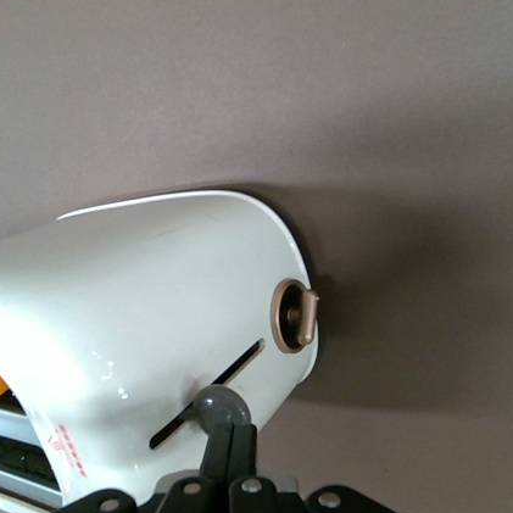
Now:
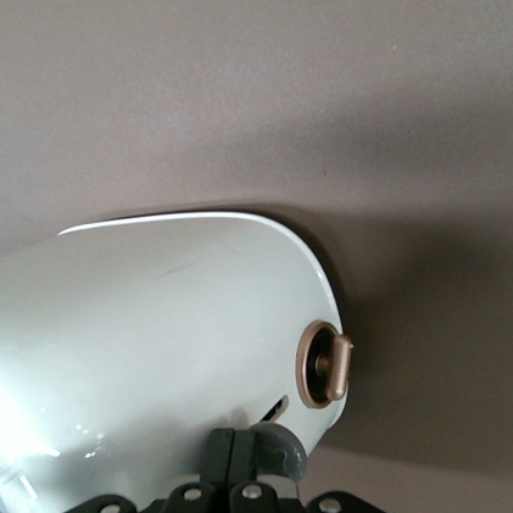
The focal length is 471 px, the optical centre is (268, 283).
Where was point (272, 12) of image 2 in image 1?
[241, 17]
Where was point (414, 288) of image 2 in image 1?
[371, 249]
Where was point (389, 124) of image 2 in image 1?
[342, 109]
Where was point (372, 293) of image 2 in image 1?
[336, 256]
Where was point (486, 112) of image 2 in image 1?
[420, 96]
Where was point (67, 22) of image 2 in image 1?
[60, 28]
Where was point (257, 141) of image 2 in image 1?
[233, 128]
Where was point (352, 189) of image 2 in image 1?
[315, 166]
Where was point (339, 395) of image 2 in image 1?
[308, 340]
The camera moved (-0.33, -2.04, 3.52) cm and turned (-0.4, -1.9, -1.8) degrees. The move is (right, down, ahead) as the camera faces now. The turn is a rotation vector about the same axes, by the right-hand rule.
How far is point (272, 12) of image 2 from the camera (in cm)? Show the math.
In image 1: (241, 17)
Lens distortion: small
Without the rotation = (241, 17) rotated by (0.4, 1.9, 1.8) degrees = (265, 12)
Parallax in x = 265 - 272 = -7 px, too small to triangulate
Estimated depth ≈ 20.3 cm
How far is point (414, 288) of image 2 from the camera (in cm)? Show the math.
In image 1: (371, 249)
Lens distortion: small
Without the rotation = (371, 249) rotated by (0.4, 1.9, 1.8) degrees = (389, 249)
Parallax in y = 249 - 288 = -39 px
Pixels from centre = 249 - 283 = -34 px
Depth = (focal length × move down - pixels from centre × move ahead) / parallax = (471 × (-2.04) - (-34) × 3.52) / (-39) = (-960.84 - (-119.68)) / (-39) = -841.16 / (-39) = 21.6 cm
